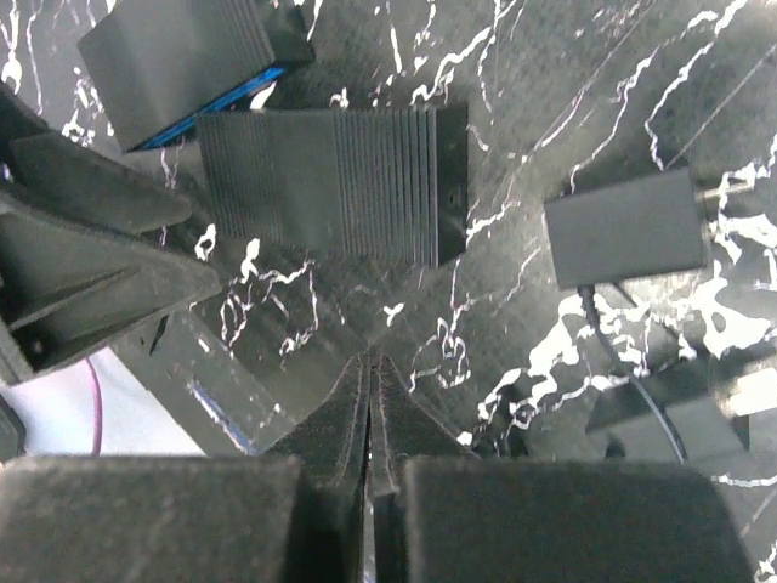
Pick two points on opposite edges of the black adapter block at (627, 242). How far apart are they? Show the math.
Physical size: about 3.2 cm
Opposite edges: (617, 185), (634, 277)
Size in the image = sqrt((634 - 617)^2 + (277 - 185)^2) = 94 px
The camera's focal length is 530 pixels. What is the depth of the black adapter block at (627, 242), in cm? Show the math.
Depth = focal length * physical size / size in the image = 530 * 3.2 / 94 = 18.0 cm
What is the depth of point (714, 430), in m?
0.180
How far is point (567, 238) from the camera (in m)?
0.191
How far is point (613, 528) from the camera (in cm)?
3.1
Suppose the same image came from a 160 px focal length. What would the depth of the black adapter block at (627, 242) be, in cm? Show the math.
Depth = focal length * physical size / size in the image = 160 * 3.2 / 94 = 5.4 cm
